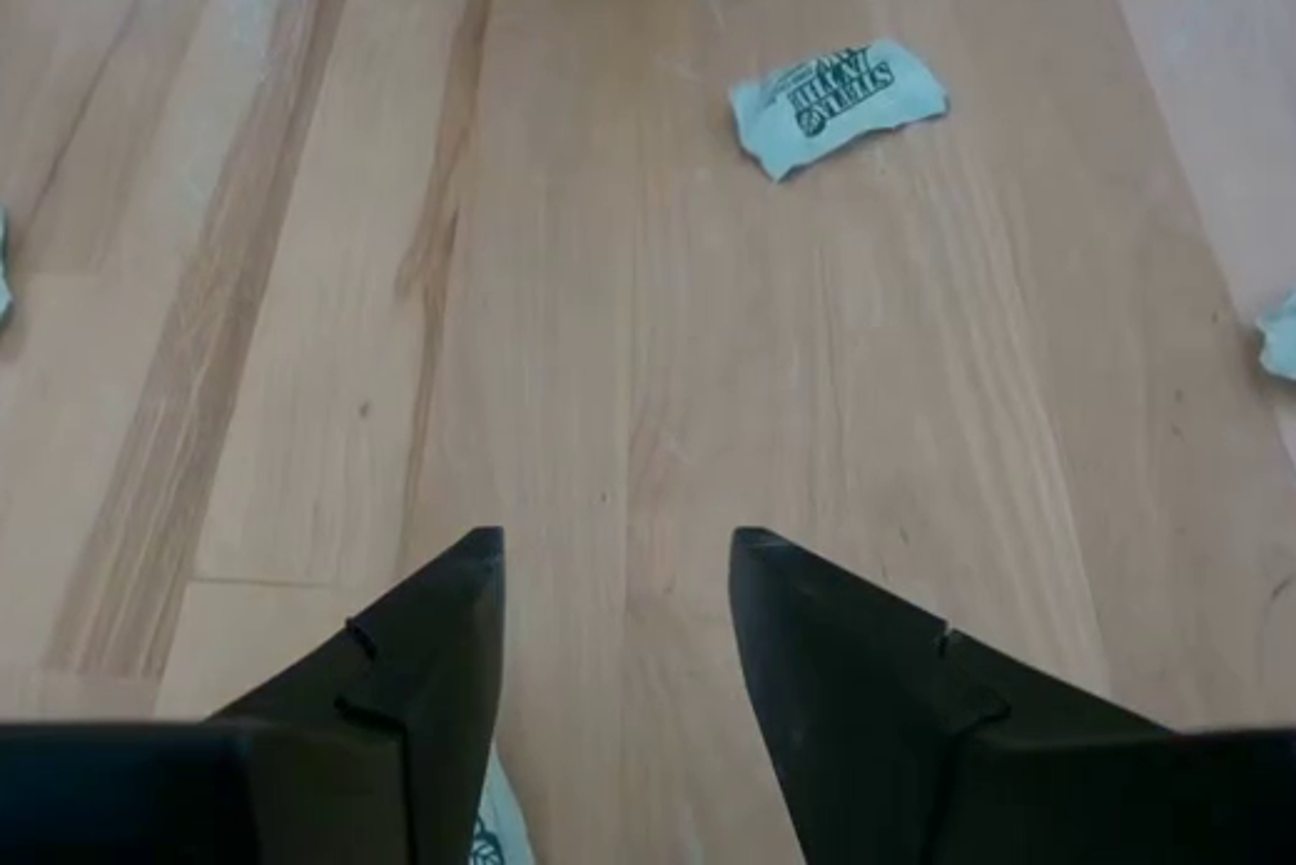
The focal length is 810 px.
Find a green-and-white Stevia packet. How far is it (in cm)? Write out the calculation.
Pixel: (863, 90)
Opposite edges: (742, 138), (922, 66)
Apparent size = √((922 - 742)² + (138 - 66)²) = 194 px
Physical size ≈ 5.4 cm
Distance = focal length × physical size / apparent size = 810 × 5.4 / 194 = 22.5 cm
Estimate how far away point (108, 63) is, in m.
0.249
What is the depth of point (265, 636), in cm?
16.5
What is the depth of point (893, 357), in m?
0.185
